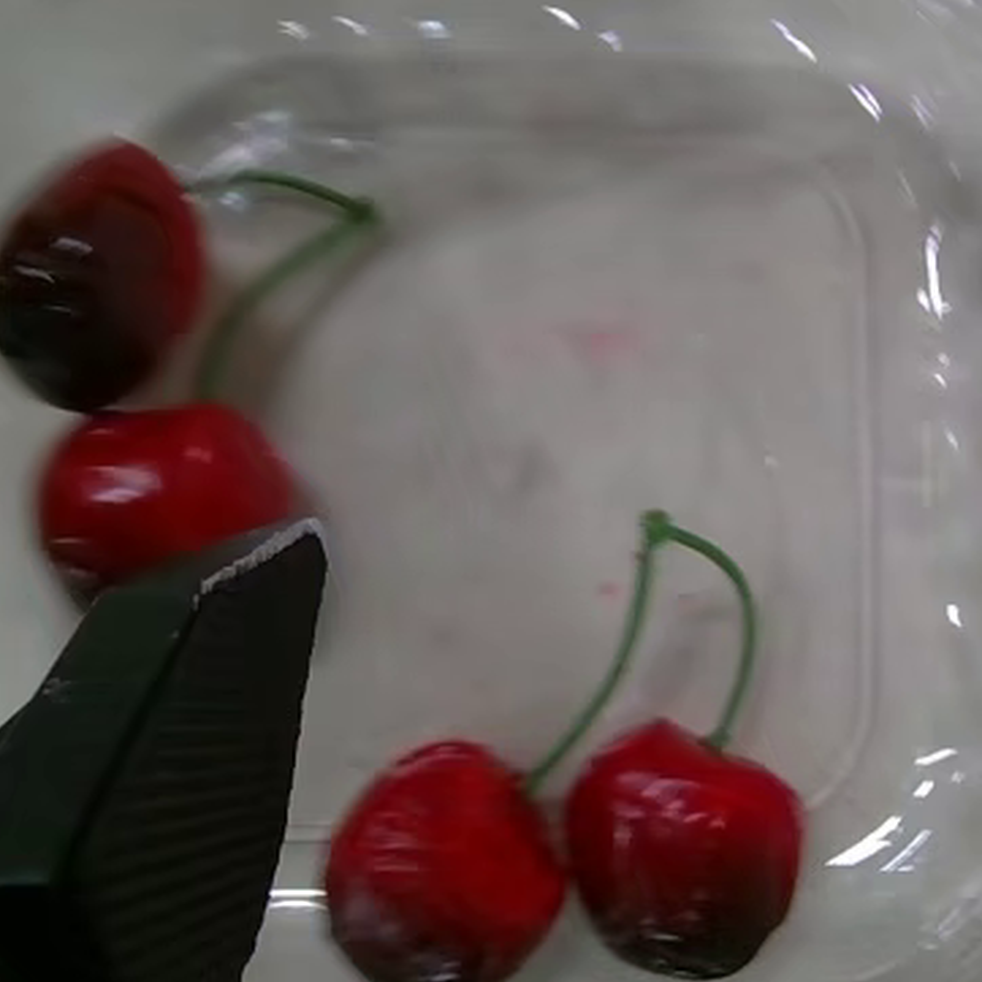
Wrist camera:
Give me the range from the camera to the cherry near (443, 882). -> 13.4 centimetres
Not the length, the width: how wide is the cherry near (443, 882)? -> 3.0 centimetres
